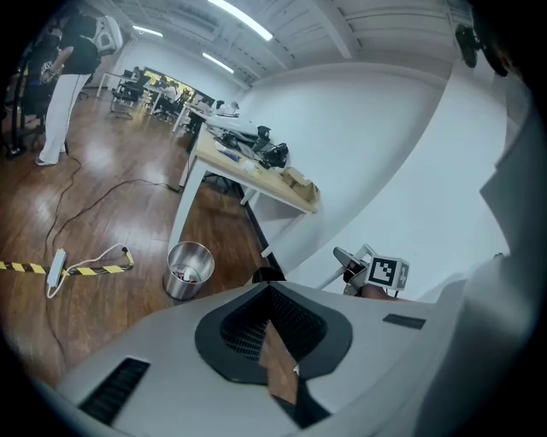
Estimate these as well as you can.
depth to point 349,268 (cm) = 27.6
nearer item, the trash can vs point 309,146 = trash can
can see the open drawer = no
nearer of point 298,229 and point 176,160 = point 298,229
